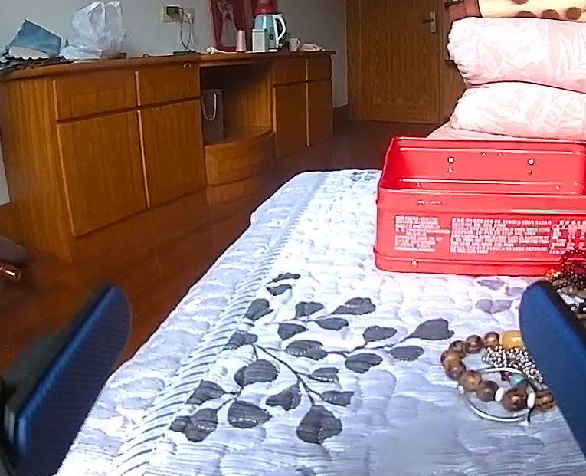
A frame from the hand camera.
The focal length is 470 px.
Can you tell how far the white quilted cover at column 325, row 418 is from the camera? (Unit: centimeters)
21.9 cm, roughly.
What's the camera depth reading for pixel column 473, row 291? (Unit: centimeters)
32.7 cm from the camera.
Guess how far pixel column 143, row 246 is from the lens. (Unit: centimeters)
The depth is 172.4 cm.
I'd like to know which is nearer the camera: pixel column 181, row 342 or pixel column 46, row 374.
Pixel column 46, row 374 sits closer.
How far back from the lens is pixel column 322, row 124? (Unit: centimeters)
I'd say 310.5 cm.
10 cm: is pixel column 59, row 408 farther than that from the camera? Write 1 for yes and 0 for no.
0
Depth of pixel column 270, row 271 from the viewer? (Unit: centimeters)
It's about 37.9 cm away.
